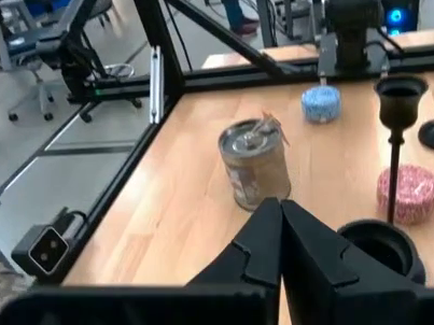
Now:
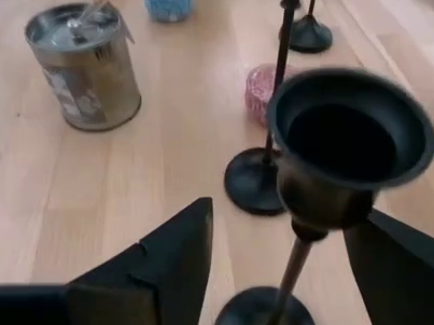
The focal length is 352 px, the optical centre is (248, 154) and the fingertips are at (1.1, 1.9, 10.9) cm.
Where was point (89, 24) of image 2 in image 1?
[259, 133]
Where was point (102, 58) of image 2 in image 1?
[265, 159]
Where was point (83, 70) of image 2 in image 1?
[251, 168]
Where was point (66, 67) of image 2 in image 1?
[240, 166]
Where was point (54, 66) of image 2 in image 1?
[232, 165]
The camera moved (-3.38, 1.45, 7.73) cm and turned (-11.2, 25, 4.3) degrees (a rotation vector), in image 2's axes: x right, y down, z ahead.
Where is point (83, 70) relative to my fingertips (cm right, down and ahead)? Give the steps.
Same point in image 1: (251, 168)
Lens distortion: small
Corrected for the turn = (251, 168) rotated by (11.2, -25, -4.3) degrees = (85, 102)
Disparity in y = 102 − 70 = 32 px
Pixels from centre = 102 − 154 = -52 px
Depth = (focal length × move down − pixels from centre × move ahead) ÷ disparity = (352 × 1.45 − (-52) × 7.73) ÷ 32 = (510.4 − (-401.96)) ÷ 32 = 912.36 ÷ 32 = 28.5 cm
Right of the camera ≈ -13.5 cm
Down from the camera ≈ -6.9 cm
From the fingertips = (right, down, depth) − fingertips = (-13.5, -6.9, 28.5) − (1.1, 1.9, 10.9) = (-14.6, -8.8, 17.6) cm
If I closed now, would that point be between the fingertips? no
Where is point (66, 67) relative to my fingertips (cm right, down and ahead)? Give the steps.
Same point in image 1: (240, 166)
Lens distortion: small
Corrected for the turn = (240, 166) rotated by (11.2, -25, -4.3) degrees = (71, 100)
Disparity in y = 100 − 67 = 33 px
Pixels from centre = 100 − 154 = -54 px
Depth = (focal length × move down − pixels from centre × move ahead) ÷ disparity = (352 × 1.45 − (-54) × 7.73) ÷ 33 = (510.4 − (-417.42)) ÷ 33 = 927.82 ÷ 33 = 28.1 cm
Right of the camera ≈ -14.7 cm
Down from the camera ≈ -7.0 cm
From the fingertips = (right, down, depth) − fingertips = (-14.7, -7.0, 28.1) − (1.1, 1.9, 10.9) = (-15.8, -8.9, 17.2) cm
If I closed now, would that point be between the fingertips? no
